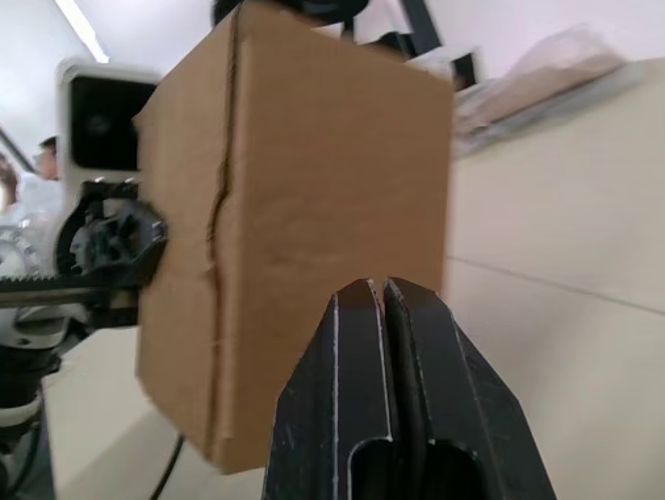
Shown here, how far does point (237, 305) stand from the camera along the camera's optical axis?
11.7cm

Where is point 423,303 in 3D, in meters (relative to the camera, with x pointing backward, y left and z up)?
(-0.080, -0.014, -0.008)

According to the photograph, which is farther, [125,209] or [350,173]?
[125,209]

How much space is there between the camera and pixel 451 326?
74mm

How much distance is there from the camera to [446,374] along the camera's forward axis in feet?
0.214

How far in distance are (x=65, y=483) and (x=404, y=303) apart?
0.479 metres

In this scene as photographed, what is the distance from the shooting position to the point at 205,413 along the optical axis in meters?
0.122

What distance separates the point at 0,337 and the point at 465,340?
310 mm

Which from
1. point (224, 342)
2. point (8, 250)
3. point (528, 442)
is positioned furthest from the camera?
point (8, 250)

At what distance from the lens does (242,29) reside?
11.3 cm

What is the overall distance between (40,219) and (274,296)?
21.7 centimetres

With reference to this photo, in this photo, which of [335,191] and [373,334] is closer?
[373,334]

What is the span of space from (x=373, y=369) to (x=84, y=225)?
7.40 inches

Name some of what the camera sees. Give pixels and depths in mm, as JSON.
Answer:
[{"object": "box", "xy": [316, 182], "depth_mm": 125}]

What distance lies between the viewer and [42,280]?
19.0 centimetres

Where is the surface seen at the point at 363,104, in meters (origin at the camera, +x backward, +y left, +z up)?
(-0.131, -0.008, 0.037)

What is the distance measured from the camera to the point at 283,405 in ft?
0.220

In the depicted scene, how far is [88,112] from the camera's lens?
0.219m
